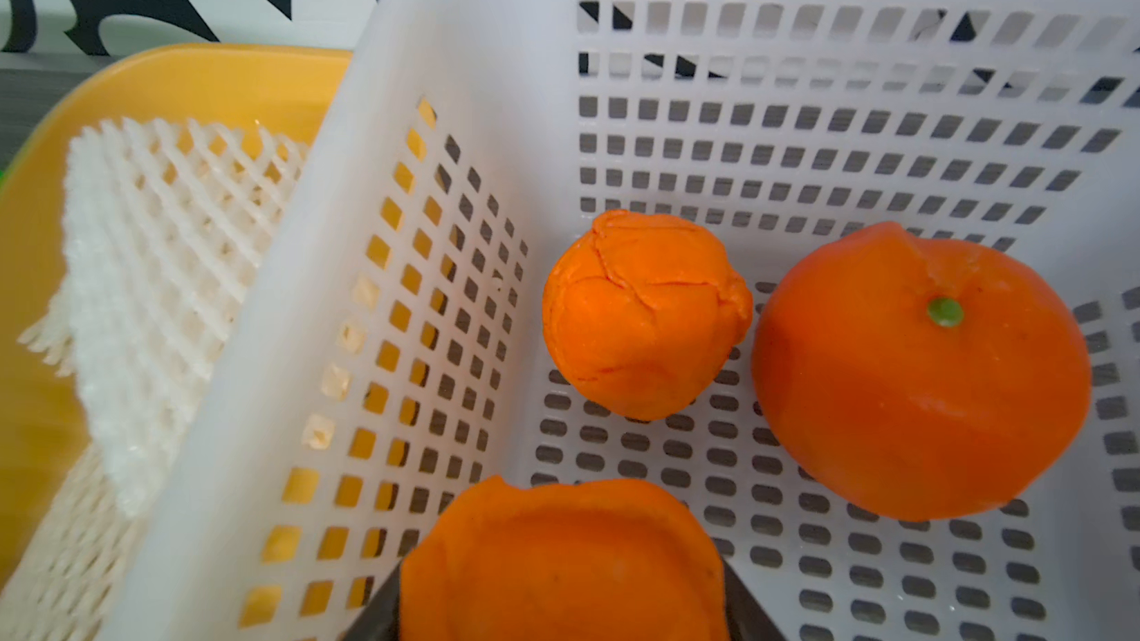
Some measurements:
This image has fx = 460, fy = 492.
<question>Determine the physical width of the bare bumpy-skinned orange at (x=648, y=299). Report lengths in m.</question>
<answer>0.056 m</answer>
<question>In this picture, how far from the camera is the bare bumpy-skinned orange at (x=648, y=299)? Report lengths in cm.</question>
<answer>13.1 cm</answer>
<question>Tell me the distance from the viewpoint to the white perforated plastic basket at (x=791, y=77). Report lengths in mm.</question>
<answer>144 mm</answer>
